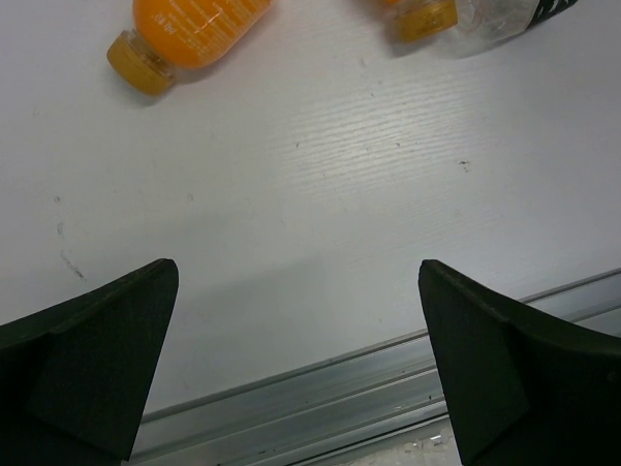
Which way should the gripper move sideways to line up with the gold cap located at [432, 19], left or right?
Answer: right
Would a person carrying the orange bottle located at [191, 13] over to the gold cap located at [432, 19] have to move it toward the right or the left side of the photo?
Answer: right
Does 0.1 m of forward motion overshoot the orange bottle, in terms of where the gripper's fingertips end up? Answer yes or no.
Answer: no
